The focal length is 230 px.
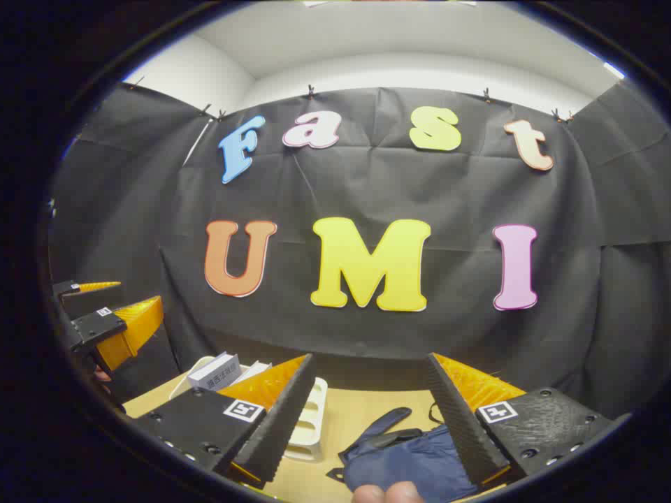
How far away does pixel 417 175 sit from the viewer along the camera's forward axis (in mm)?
697

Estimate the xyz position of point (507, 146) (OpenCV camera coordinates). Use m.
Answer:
(0.634, -0.496, 0.624)

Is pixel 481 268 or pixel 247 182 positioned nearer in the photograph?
pixel 481 268

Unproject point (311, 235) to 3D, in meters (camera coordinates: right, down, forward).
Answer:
(-0.078, -0.062, 0.744)

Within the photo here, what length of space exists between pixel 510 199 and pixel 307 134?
0.802 meters

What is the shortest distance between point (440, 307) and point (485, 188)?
481mm

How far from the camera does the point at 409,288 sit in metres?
0.649

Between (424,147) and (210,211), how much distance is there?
835 millimetres

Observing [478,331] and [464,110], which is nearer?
[478,331]

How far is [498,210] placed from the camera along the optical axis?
0.615 meters

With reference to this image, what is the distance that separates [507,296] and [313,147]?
2.937 feet

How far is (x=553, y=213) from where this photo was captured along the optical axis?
0.542 meters

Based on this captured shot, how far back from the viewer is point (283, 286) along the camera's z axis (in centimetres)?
72.3

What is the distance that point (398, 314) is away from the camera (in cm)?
64.5

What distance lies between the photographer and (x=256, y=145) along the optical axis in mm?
827

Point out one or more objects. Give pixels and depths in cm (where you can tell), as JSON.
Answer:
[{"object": "bookshelf", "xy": [309, 419], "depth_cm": 33.0}, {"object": "book", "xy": [215, 372], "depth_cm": 34.4}, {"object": "schoolbag", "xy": [407, 457]}]

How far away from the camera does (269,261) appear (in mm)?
739
